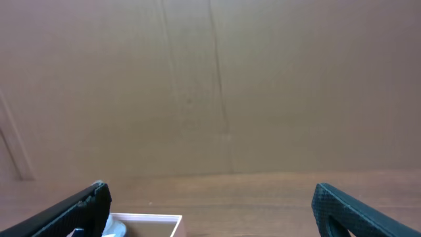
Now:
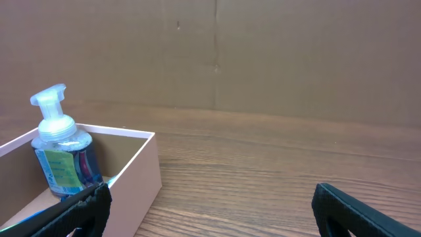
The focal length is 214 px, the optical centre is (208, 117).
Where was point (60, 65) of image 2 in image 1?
[90, 149]
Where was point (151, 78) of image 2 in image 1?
[171, 151]
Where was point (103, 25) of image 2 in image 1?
[126, 112]
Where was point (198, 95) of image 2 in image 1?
[215, 161]
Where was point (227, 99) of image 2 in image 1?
[244, 161]
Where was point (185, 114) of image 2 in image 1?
[206, 181]
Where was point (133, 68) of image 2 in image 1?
[154, 144]
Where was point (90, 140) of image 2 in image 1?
[125, 230]
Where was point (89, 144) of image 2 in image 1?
[124, 234]
